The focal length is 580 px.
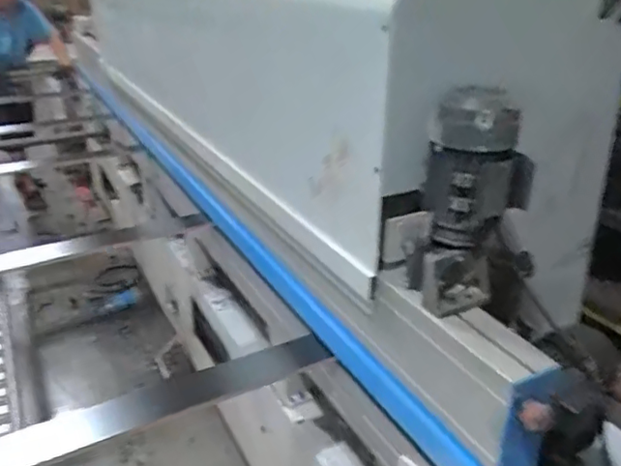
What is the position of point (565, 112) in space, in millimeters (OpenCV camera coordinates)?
(450, -212, 1023)

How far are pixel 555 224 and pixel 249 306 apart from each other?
122.3cm

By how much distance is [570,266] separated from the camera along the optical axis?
1204mm

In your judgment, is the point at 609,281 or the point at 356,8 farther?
the point at 609,281

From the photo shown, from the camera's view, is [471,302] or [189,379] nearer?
[471,302]

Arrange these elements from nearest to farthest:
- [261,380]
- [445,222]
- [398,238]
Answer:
[445,222] → [398,238] → [261,380]

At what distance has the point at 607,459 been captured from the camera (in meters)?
1.043

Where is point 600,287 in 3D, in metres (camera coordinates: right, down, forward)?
(1.126, 0.213, 2.254)

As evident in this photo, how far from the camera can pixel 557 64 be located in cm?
96.0

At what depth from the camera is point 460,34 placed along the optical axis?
814 millimetres

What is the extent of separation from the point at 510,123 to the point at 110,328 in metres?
2.458

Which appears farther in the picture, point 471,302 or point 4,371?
point 4,371

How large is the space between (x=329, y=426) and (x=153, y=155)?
176.9cm

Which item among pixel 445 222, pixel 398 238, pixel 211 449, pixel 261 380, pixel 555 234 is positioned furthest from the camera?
pixel 211 449

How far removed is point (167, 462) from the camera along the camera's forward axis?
203.3 cm

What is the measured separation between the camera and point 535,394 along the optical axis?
2.333 ft

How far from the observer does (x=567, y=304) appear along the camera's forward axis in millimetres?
1244

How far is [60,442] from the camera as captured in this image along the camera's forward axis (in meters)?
0.916

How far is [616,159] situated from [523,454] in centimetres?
169.7

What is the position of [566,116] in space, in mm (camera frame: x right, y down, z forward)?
(453, -207, 1028)

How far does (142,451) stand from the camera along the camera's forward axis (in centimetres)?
204.7

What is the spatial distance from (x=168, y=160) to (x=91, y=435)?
2.005 metres

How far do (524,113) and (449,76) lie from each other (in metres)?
0.211
